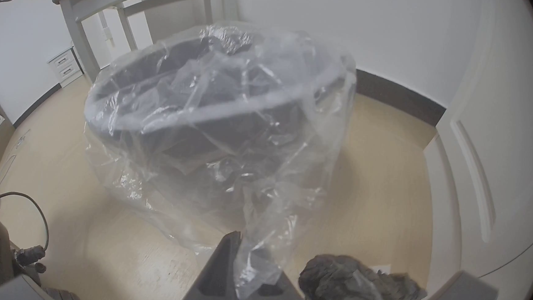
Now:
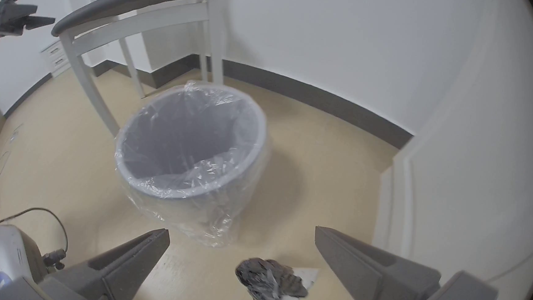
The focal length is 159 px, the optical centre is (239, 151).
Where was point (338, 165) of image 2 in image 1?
[378, 141]
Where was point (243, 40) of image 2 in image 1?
[255, 23]
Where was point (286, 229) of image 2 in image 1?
[336, 218]
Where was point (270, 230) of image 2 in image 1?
[315, 221]
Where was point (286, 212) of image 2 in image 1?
[332, 197]
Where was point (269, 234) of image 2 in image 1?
[315, 227]
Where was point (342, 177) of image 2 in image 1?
[386, 153]
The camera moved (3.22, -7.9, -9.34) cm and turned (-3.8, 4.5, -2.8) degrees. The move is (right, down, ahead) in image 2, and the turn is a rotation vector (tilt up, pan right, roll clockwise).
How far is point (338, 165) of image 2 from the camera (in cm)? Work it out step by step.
Match in image 1: (378, 141)
Lens distortion: too large to triangulate
Depth ≈ 46.7 cm
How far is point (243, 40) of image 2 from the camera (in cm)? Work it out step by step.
Match in image 1: (255, 23)
Lens distortion: too large to triangulate
Depth ≈ 62.3 cm
